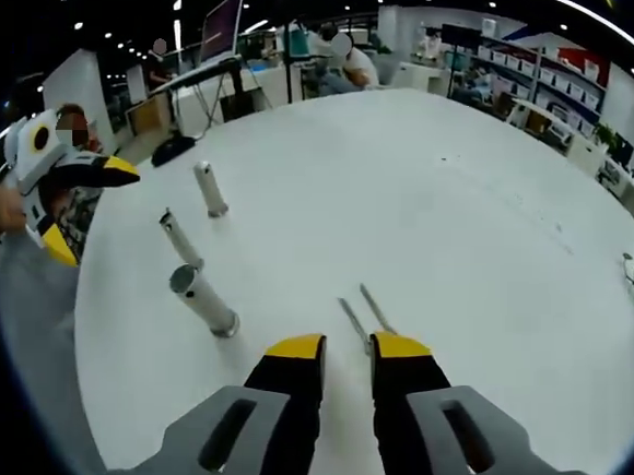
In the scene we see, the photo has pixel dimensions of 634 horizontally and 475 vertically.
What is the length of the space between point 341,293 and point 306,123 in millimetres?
400

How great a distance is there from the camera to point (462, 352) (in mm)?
130

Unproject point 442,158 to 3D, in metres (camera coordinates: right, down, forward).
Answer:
(0.202, -0.129, 0.322)

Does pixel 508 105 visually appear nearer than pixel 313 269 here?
No

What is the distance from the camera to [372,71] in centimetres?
172.4

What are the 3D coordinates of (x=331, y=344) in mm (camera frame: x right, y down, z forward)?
(9, 75, 149)

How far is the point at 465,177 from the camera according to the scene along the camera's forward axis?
11.18 inches

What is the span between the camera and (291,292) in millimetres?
182

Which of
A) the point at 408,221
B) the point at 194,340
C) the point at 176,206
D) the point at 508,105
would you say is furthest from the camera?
the point at 508,105

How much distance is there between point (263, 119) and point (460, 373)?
59.9cm

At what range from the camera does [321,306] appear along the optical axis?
0.171 m

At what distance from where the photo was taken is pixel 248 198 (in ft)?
0.902

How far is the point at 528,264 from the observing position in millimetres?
169

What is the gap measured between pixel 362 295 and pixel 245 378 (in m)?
0.109

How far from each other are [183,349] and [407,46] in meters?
5.583

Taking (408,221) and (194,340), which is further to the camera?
(408,221)

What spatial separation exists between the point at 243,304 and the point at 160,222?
9.6 centimetres

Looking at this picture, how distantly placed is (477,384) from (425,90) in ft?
12.405

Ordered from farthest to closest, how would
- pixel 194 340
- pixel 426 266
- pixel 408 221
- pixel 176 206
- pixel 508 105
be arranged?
1. pixel 508 105
2. pixel 176 206
3. pixel 408 221
4. pixel 426 266
5. pixel 194 340

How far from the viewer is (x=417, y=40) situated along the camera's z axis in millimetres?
3153

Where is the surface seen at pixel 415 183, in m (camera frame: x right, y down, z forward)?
(0.127, -0.070, 0.275)

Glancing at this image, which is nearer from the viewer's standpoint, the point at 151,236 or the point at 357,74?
the point at 151,236

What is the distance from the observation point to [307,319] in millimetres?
164
